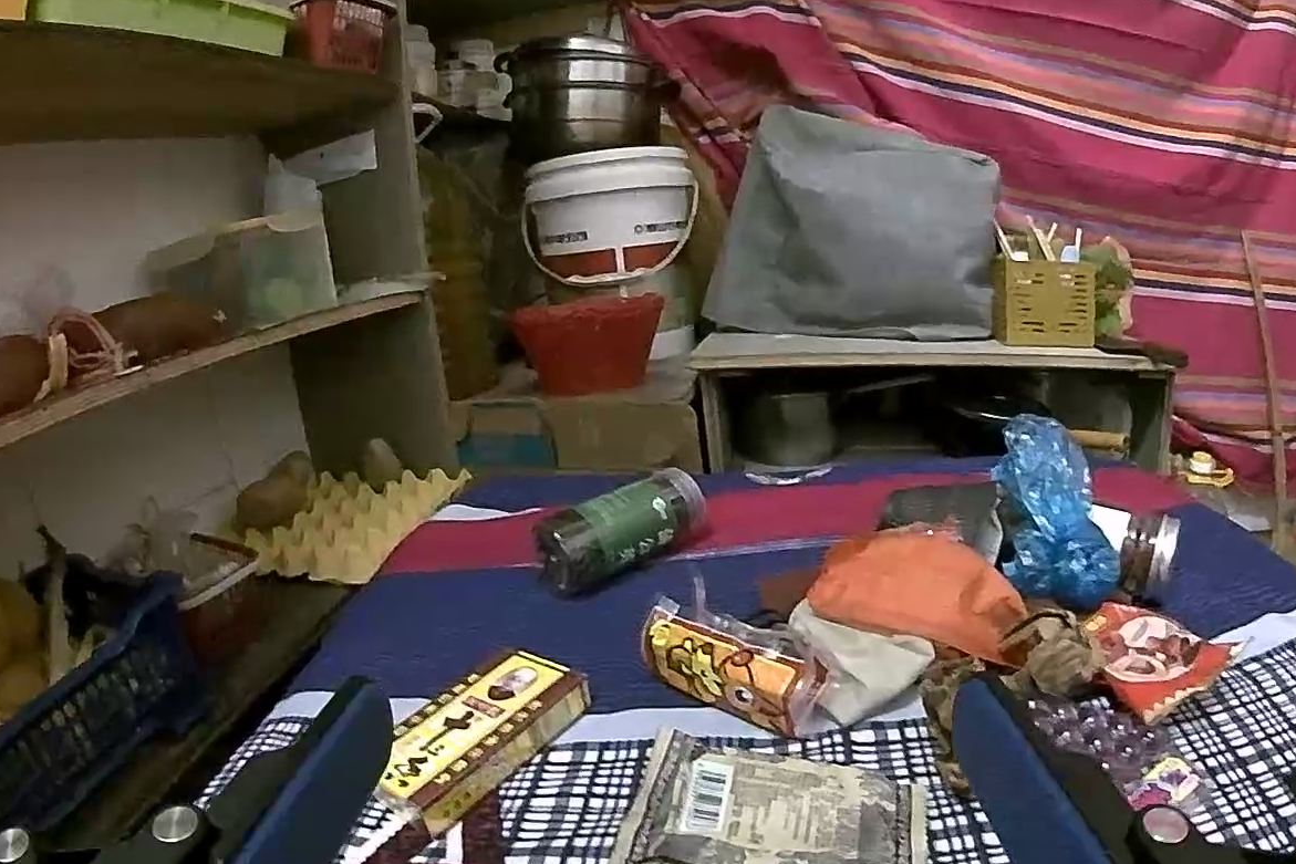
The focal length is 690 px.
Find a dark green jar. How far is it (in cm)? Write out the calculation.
Pixel: (621, 531)
Edges: (602, 493), (639, 566)
Apparent size = √((639 - 602)² + (566 - 493)²) = 82 px
True size ≈ 5.9 cm
Depth = focal length · true size / apparent size = 690 · 5.9 / 82 = 49.6 cm
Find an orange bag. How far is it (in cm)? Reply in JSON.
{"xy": [923, 586], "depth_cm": 34.9}
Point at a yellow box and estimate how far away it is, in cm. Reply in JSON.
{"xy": [483, 741], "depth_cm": 30.5}
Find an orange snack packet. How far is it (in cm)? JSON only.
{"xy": [726, 675], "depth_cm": 33.0}
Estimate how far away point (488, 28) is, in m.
1.159
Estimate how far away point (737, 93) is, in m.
1.181
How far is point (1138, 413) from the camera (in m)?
0.893
